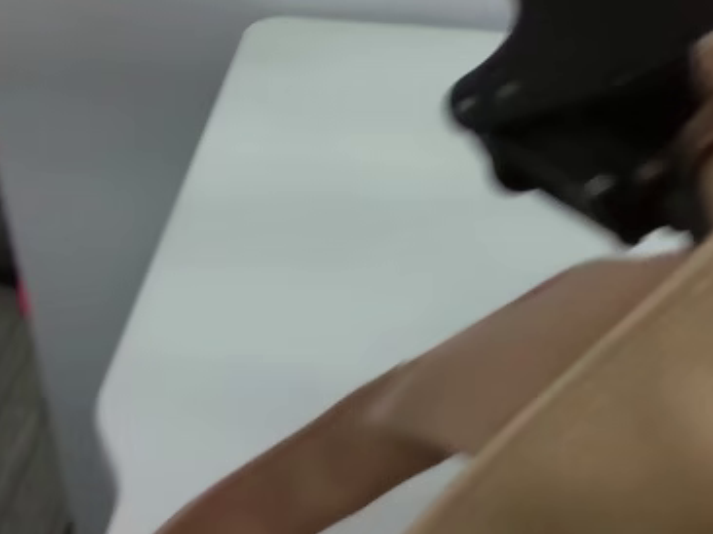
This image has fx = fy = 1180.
Input: How far is the surface at [347, 345] from me, looking through this camera? A rough figure will do. Tell me briefly.
Output: Looks like 22 inches.
Input: Distance between the surface at [347, 345] and the surface at [0, 227] please
A rough figure will do. Tell me briefly.
Output: Looks like 56 inches.
Input: How much distance separates the camera from the surface at [0, 227]? A rough figure will do. Answer in a sentence.
Output: I'd say 73 inches.
Input: In terms of distance to the camera, which is greater: the surface at [63, 236] or the surface at [269, 396]? Answer in a sentence.
Output: It's the surface at [63, 236].
Input: Tell me how far into the scene the surface at [6, 242] sits, measured from the camera. A rough figure will do. Tell me briefly.
Output: Approximately 72 inches.
